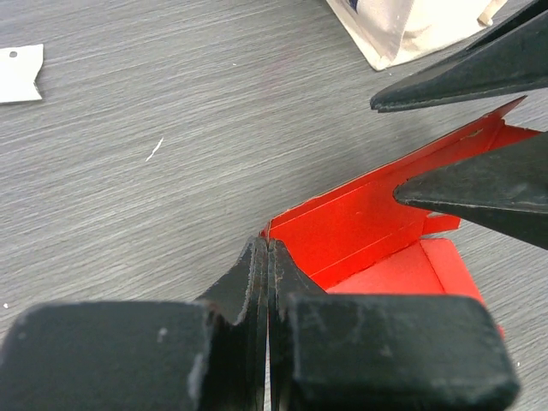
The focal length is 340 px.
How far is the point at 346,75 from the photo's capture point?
32.5 cm

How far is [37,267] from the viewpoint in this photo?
0.821ft

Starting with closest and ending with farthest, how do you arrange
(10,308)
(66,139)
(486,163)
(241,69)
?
1. (486,163)
2. (10,308)
3. (66,139)
4. (241,69)

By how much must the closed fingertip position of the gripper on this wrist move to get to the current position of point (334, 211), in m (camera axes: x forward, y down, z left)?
(0.027, -0.016, -0.034)

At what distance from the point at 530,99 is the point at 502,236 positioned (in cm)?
15.3

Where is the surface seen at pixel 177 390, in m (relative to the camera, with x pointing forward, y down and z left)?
(0.029, 0.016, 0.009)

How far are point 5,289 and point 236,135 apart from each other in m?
0.21

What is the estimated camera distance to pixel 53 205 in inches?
10.45

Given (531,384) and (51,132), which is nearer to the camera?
(531,384)

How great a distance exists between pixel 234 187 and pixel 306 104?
0.11 metres

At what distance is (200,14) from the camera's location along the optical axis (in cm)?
33.6

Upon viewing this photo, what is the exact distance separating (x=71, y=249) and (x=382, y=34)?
324 millimetres

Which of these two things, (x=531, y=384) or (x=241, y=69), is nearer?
(x=531, y=384)

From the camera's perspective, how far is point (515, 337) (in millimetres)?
259

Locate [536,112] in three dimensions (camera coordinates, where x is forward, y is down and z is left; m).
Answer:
(0.328, -0.093, -0.258)

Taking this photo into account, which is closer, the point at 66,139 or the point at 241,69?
the point at 66,139

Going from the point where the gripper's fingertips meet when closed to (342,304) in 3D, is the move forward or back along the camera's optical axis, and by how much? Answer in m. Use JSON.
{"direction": "back", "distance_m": 0.115}

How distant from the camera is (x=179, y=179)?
280 mm

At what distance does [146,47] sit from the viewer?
31.9 cm

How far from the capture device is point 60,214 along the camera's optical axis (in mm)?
264

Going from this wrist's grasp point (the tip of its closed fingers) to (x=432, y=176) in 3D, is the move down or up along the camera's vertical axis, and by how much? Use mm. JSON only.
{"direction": "up", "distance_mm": 32}

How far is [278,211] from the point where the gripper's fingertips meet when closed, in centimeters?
12.9

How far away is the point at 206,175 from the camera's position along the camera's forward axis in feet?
0.93

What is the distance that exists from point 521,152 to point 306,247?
11.1 cm

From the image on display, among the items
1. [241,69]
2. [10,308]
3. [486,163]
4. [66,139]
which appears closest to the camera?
[486,163]

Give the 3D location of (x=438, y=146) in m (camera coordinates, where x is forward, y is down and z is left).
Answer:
(0.175, -0.032, -0.086)

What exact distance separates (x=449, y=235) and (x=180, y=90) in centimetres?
26.8
